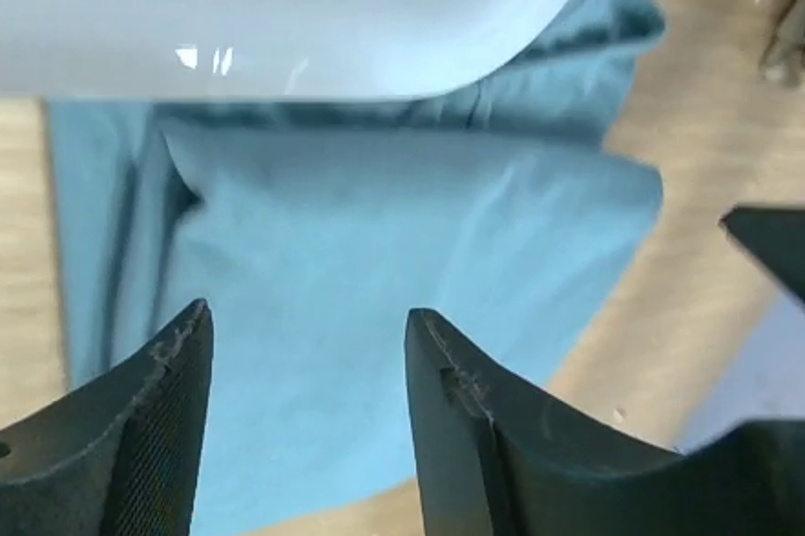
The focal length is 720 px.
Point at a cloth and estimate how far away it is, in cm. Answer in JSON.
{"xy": [318, 221], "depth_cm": 23.8}
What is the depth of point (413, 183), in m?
0.252
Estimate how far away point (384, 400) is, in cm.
31.4
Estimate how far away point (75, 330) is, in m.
0.254
